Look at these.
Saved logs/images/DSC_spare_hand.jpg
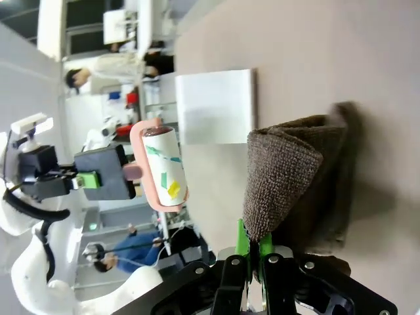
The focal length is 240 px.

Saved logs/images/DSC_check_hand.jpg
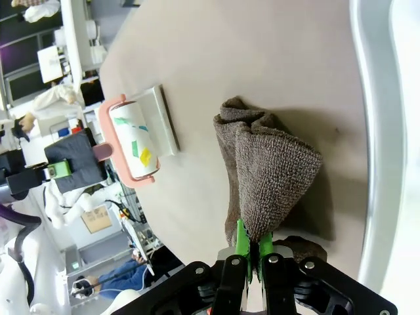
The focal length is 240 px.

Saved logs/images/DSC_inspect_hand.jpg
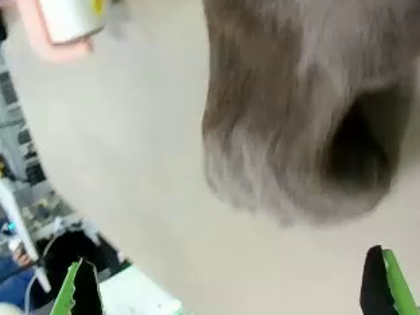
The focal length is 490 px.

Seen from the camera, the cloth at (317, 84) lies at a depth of 0.19 meters.
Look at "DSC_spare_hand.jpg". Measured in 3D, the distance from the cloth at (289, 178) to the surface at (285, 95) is 0.18 meters.
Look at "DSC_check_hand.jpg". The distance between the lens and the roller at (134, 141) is 0.31 meters.
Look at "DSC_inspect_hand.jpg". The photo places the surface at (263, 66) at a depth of 0.22 meters.
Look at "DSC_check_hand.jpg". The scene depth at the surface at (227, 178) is 0.28 meters.
